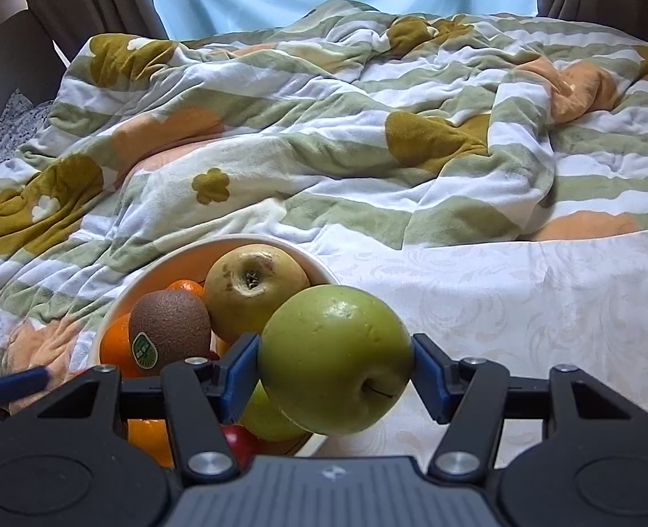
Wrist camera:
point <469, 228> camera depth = 47.9 centimetres
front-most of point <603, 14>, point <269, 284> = point <269, 284>
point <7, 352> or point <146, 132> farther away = point <146, 132>
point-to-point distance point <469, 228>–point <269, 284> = 31.0 centimetres
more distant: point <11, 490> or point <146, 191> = point <146, 191>
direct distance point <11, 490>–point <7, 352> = 76.7 centimetres
